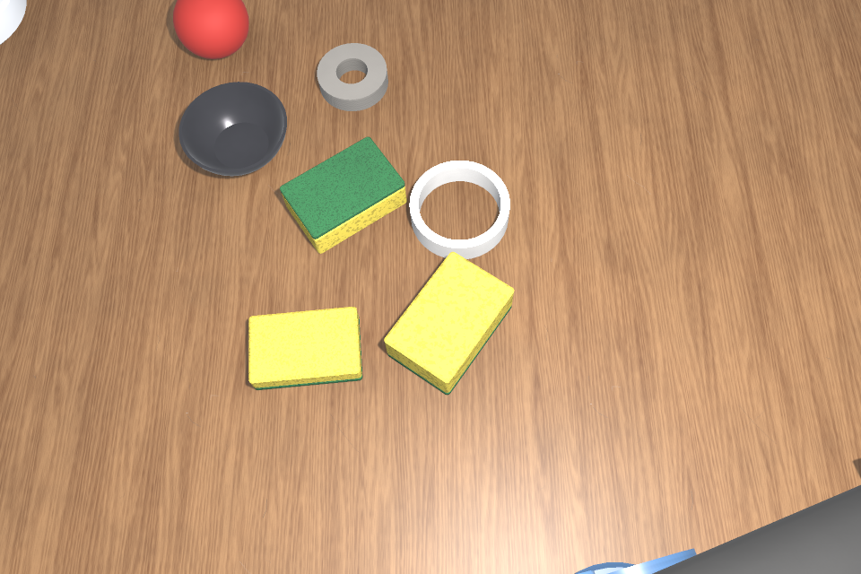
distance from camera to the sponge at <343, 194>? Answer: It's roughly 73.0 centimetres from the lens.
What depth does the camera see point <391, 34> at? Answer: Approximately 84.8 centimetres.
Need depth of point <841, 543> from the camera. Answer: 36.6 centimetres.
How far does point <41, 125> lie from the point of view of this shot? Answer: Point <41, 125> sits about 81.5 centimetres away.
Which is farther out, point <701, 222> or point <853, 539>? Answer: Probably point <701, 222>.
Camera-to-point <801, 500> range? Answer: The camera is 64.5 centimetres from point <801, 500>.
I want to know how far point <469, 560> is from the camera. Answer: It's about 63.5 centimetres away.
